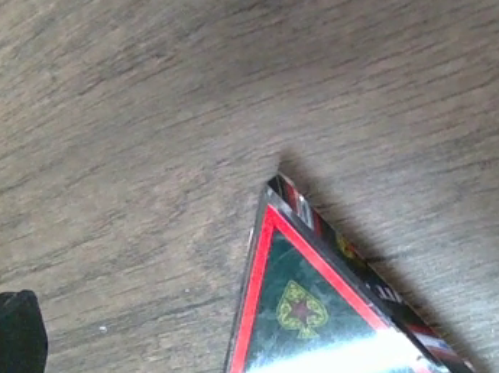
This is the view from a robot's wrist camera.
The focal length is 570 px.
- If the jaws kept going straight ahead, would they pass within 2 cm of the red-black triangle @ (336, 362)?
= no
- With 0.9 cm more along my pointing direction, would I still be short of the red-black triangle @ (336, 362)?
= yes
